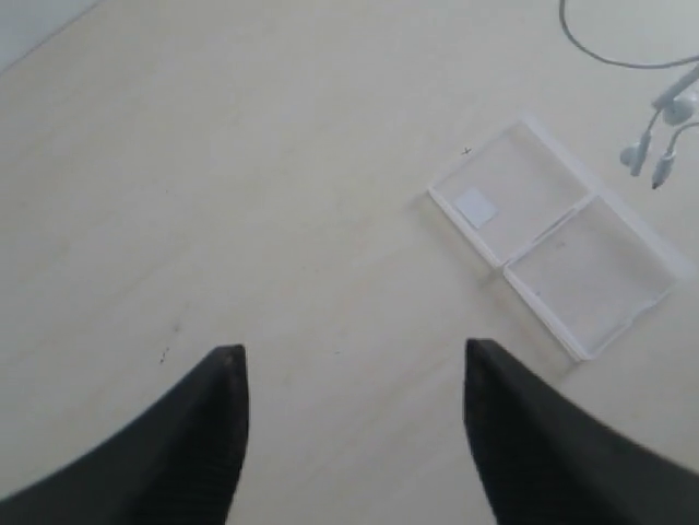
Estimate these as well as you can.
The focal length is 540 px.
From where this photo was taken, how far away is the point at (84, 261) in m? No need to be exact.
0.49 metres
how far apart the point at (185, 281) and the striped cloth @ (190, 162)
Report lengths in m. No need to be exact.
can't see any striped cloth
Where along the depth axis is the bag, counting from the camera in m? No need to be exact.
bag not found
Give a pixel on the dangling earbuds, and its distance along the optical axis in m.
(640, 155), 0.46 metres
